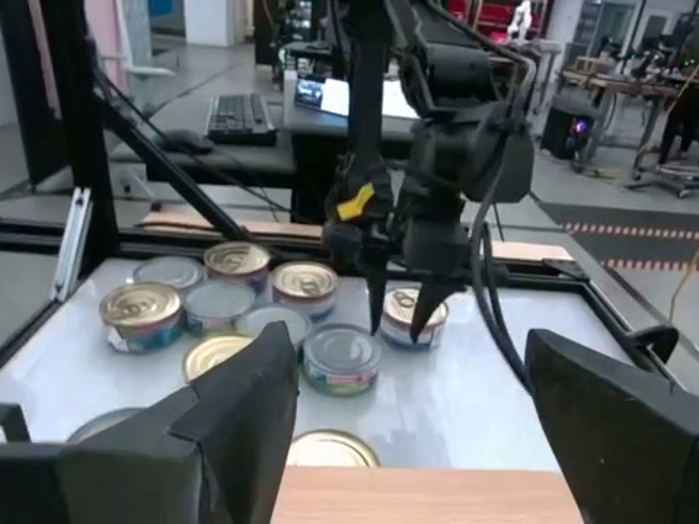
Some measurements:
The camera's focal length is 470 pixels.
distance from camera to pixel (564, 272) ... 77.2 cm
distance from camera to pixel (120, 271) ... 68.1 cm
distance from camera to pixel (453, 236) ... 39.3 cm
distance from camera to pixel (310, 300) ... 59.7 cm
